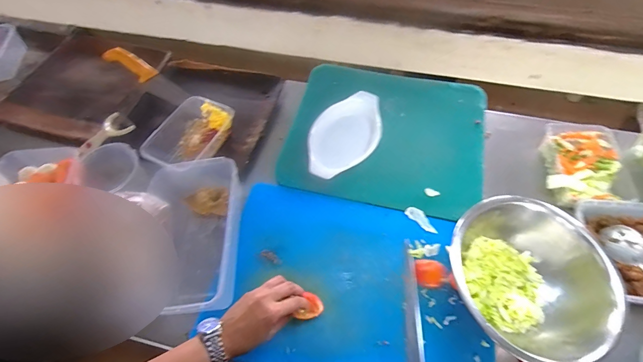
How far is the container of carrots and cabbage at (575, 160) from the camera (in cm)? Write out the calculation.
Opposite edges: (572, 124), (572, 207)
True size ≈ 15.8 cm
Size in the image = 207 - 124 = 83 px
Focal length ≈ 340 px
Depth = focal length × true size / size in the image = 340 × 15.8 / 83 = 64.7 cm
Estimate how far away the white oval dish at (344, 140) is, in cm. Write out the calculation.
Opposite edges: (377, 96), (311, 173)
True size ≈ 20.4 cm
Size in the image = √((377 - 311)² + (173 - 96)²) = 101 px
Depth = focal length × true size / size in the image = 340 × 20.4 / 101 = 68.7 cm
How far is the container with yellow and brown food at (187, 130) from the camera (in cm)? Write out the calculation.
Opposite edges: (221, 103), (161, 164)
True size ≈ 17.6 cm
Size in the image = √((221 - 161)² + (164 - 103)²) = 86 px
Depth = focal length × true size / size in the image = 340 × 17.6 / 86 = 69.6 cm
